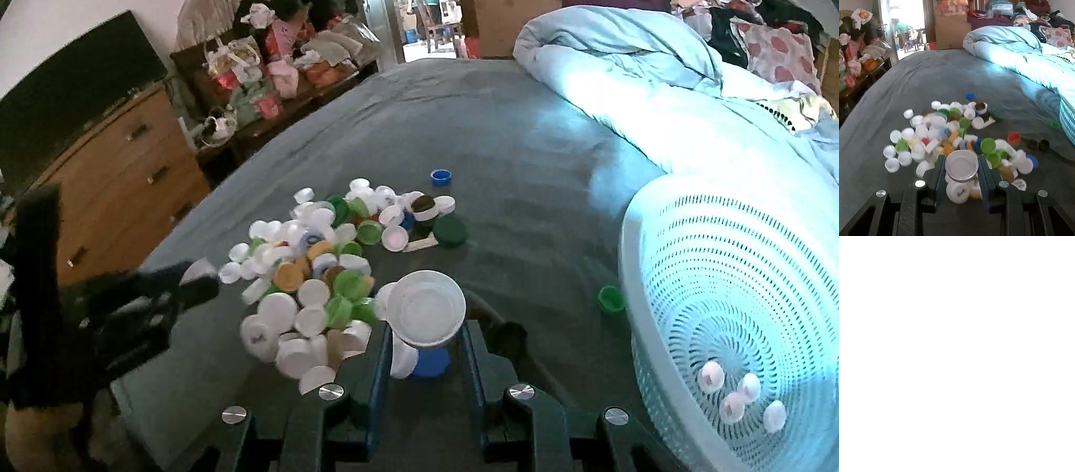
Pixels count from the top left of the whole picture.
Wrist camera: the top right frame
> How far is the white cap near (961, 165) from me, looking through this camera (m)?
Roughly 0.111 m from the viewpoint.
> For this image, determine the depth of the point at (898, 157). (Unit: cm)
I'd say 25.9 cm.
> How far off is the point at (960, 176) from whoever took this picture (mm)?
That's 105 mm.
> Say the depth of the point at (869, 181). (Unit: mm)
Close to 215 mm.
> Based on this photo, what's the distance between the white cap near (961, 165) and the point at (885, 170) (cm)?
Approximately 21.9 cm.
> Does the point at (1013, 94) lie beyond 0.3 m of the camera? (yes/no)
Yes
